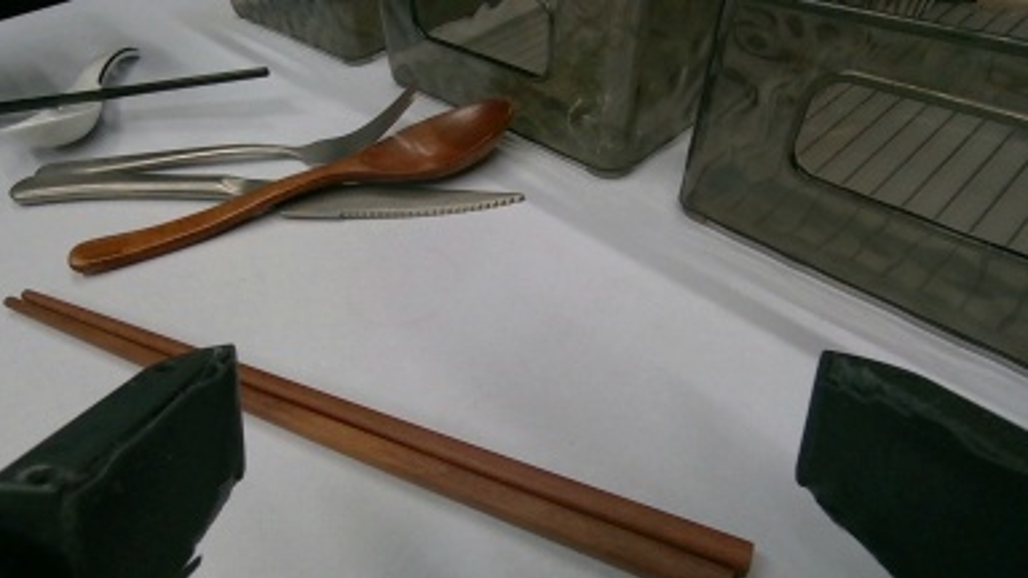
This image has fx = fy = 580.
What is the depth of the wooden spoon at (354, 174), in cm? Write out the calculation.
Real span ≈ 17.8 cm
Edge pixels: (74, 267), (508, 123)
Span in the image = √((508 − 74)² + (267 − 123)²) = 457 px
Distance = focal length × real span ÷ span in the image = 580 × 17.8 ÷ 457 = 22.6 cm
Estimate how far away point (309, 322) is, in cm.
19.4
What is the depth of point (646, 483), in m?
0.143
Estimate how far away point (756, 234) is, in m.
0.193
